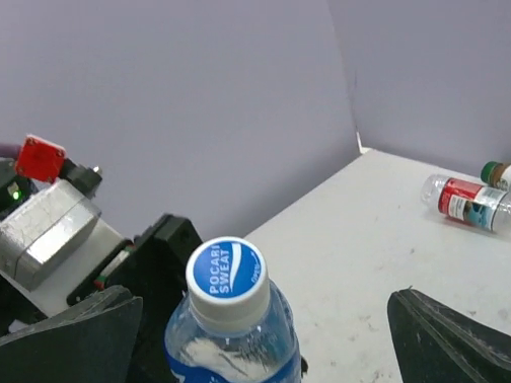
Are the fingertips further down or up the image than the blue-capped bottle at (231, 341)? up
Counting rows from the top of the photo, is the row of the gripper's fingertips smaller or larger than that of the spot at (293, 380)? smaller
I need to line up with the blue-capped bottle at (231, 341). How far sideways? 1.3 centimeters to the left
